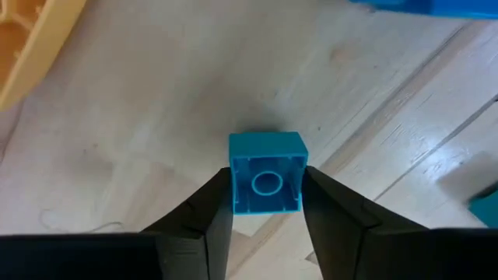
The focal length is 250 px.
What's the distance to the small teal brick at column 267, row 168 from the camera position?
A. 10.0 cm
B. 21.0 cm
A
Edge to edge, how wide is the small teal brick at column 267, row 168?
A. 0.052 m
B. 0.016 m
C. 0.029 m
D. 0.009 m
C
